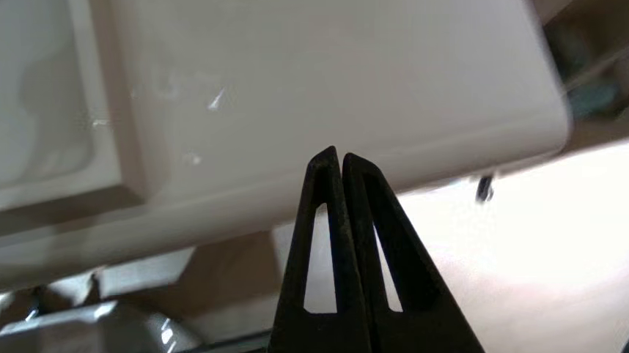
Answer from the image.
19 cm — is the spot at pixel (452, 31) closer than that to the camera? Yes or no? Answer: no
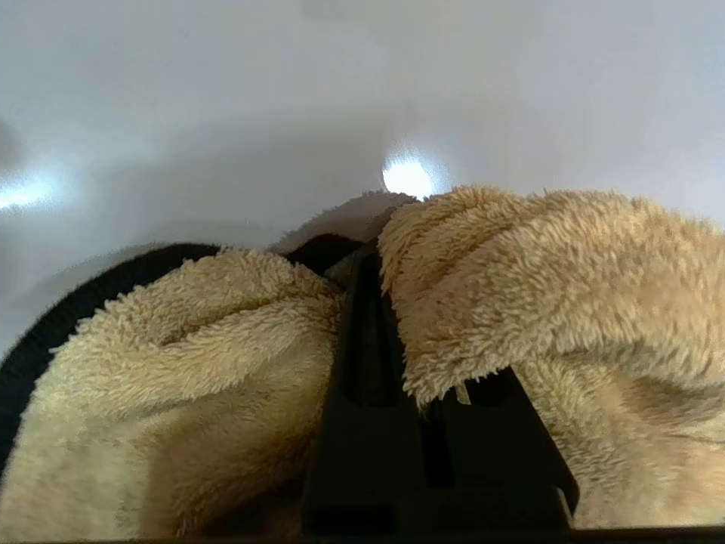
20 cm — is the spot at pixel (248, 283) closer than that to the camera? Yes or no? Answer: yes
